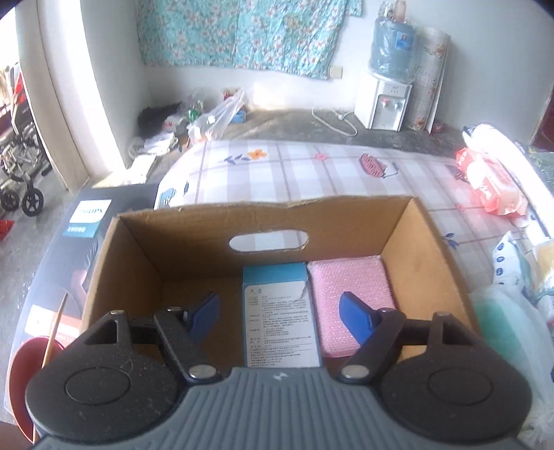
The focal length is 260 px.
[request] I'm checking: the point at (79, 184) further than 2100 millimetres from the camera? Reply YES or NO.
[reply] NO
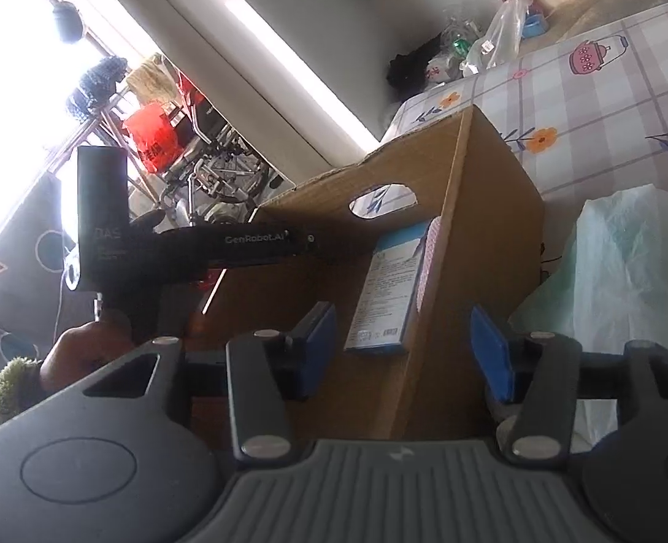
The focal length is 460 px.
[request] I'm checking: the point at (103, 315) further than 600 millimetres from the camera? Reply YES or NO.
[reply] NO
